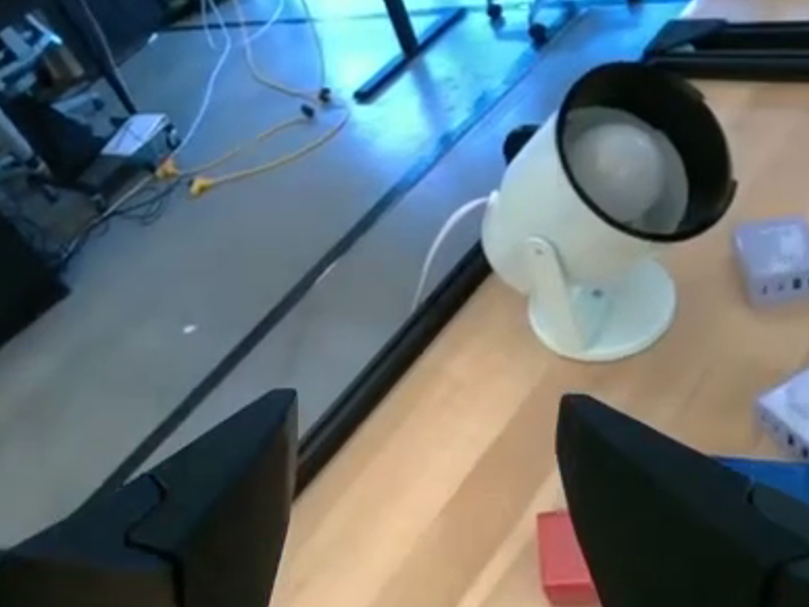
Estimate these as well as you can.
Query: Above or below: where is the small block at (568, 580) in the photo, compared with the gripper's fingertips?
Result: Below.
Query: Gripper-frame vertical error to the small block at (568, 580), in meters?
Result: Down by 0.201 meters.
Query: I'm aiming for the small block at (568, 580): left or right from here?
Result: Right.
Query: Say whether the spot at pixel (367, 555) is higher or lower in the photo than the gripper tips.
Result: Lower.
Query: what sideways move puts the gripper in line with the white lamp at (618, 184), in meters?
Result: Right by 0.136 meters.
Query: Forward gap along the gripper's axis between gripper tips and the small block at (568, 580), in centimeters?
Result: 18.4 centimeters.
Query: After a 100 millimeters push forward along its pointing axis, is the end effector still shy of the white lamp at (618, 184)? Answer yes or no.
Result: Yes.
